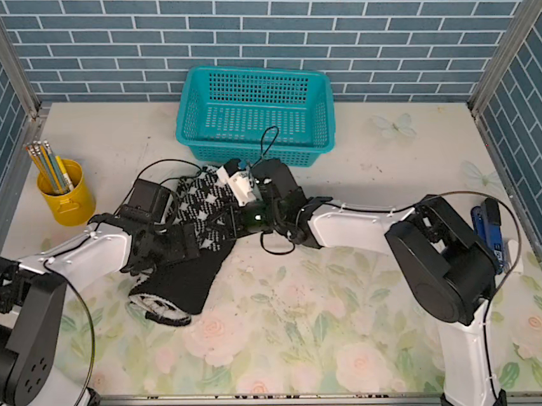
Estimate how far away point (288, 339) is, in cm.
85.5
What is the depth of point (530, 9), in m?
1.032
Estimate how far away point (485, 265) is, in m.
0.557
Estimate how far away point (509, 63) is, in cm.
113.8
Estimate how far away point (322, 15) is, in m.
1.066
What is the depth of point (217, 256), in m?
0.920
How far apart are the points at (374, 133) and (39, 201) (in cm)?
80.3
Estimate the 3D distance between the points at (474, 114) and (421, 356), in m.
0.703
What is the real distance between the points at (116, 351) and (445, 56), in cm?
99.2
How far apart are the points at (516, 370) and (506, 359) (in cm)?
2.2
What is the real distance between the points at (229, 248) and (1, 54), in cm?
71.3
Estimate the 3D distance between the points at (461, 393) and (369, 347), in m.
0.220
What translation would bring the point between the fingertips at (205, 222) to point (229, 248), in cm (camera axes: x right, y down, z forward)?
4.8, 5.2, -0.2
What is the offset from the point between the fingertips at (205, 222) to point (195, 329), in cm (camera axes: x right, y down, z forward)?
-1.4, 18.5, -7.2
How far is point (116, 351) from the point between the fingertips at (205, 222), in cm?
28.1
